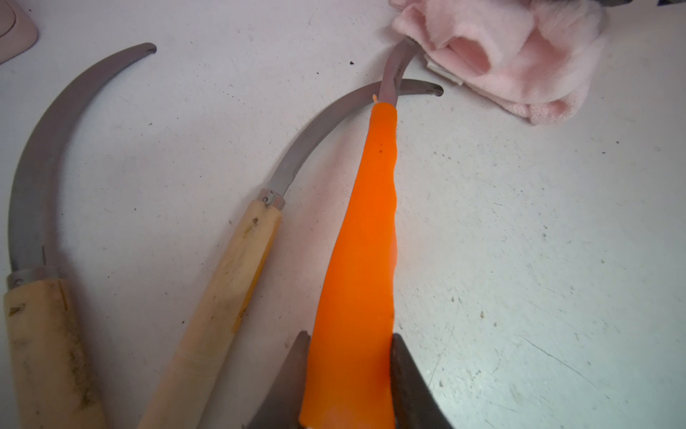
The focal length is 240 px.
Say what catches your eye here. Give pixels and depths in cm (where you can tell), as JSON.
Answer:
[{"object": "pink rag", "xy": [512, 63], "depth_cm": 18.6}, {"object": "orange-handled sickle", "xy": [357, 223]}]

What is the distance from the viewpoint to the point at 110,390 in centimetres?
12.2

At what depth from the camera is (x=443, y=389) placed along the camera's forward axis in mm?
139

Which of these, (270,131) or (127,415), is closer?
(127,415)

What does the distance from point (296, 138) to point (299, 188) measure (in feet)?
0.122

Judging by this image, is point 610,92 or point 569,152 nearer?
point 569,152

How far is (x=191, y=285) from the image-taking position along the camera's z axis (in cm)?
14.0

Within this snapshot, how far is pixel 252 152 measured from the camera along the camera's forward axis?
0.548 feet

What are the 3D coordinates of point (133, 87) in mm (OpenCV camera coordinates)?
(-151, -82, 172)

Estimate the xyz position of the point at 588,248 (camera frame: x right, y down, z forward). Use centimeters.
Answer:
(17.8, 2.6, 17.4)

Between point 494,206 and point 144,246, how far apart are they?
0.232 m

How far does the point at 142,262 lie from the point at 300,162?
10.9 cm

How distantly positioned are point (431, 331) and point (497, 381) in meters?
0.047

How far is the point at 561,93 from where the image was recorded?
174 millimetres

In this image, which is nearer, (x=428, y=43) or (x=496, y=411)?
(x=496, y=411)

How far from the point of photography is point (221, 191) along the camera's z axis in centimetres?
15.7

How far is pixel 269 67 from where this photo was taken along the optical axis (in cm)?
18.9

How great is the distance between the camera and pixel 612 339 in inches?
6.20
